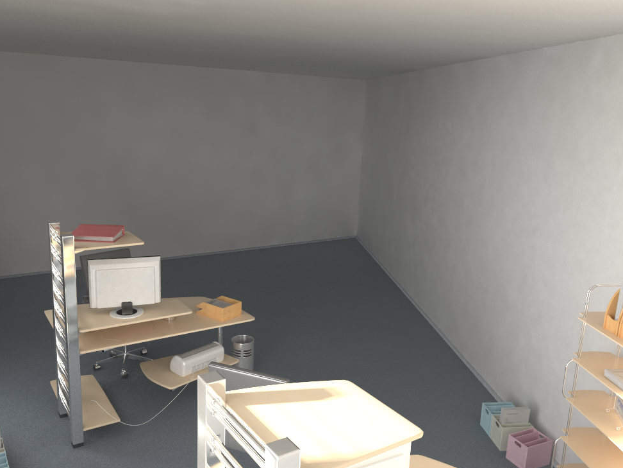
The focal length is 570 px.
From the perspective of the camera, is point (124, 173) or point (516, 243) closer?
point (516, 243)

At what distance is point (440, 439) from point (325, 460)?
10.1 ft

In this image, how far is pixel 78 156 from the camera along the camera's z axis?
8.02m

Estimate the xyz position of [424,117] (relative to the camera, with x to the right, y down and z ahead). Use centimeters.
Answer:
(143, -148, 719)

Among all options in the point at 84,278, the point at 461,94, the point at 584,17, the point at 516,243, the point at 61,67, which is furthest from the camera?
the point at 61,67

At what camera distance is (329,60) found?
6.47 meters

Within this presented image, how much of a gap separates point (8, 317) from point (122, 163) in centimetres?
285

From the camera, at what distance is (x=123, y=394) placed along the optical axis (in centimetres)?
488

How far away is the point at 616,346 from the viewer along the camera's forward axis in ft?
11.5

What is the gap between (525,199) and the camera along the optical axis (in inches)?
183

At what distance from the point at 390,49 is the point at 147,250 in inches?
214

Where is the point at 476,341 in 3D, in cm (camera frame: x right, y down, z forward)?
(161, 105, 556)

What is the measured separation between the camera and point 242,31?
4.16 metres

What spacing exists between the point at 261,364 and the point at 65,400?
1805 millimetres

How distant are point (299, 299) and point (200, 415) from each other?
551 centimetres

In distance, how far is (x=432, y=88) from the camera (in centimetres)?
692

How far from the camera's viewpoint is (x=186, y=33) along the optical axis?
14.5 ft

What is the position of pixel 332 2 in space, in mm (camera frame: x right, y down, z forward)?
(105, -1165, 2856)

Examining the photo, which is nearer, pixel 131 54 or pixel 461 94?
pixel 461 94

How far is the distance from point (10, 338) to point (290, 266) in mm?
4159

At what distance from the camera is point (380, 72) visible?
8.11 meters

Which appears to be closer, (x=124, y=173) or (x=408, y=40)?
(x=408, y=40)

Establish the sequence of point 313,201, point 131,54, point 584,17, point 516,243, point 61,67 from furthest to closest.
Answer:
point 313,201, point 61,67, point 131,54, point 516,243, point 584,17
